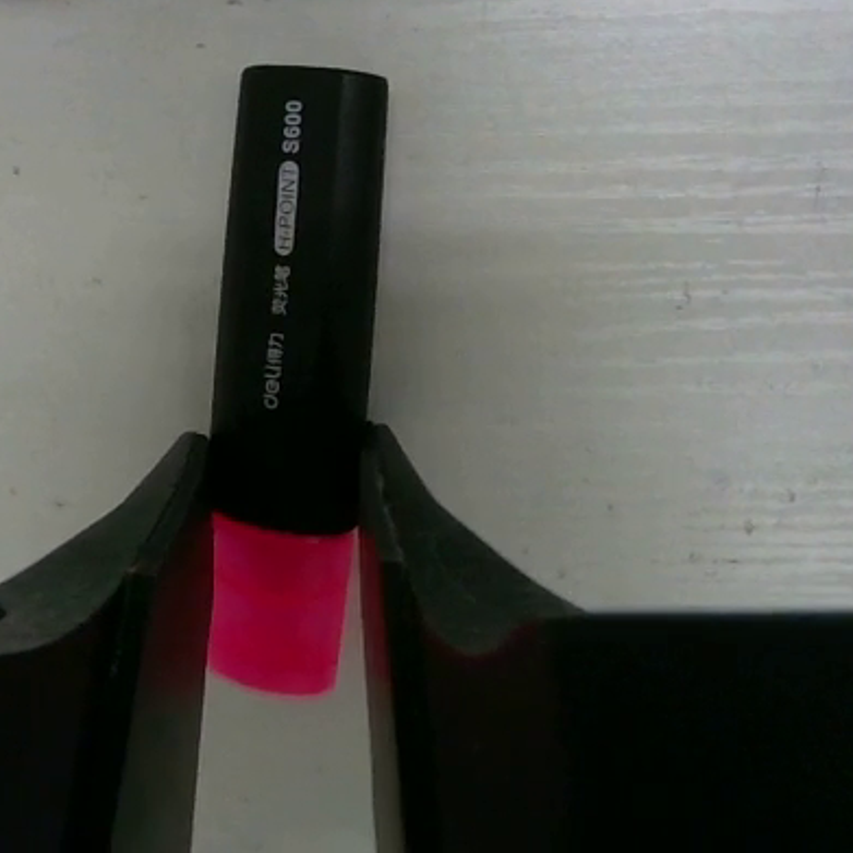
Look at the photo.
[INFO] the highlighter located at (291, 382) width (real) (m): 0.025
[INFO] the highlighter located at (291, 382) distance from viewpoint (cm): 13.7
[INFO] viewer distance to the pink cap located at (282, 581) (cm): 14.3
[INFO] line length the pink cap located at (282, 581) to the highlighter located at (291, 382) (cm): 3.4
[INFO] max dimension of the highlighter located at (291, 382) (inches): 4.1
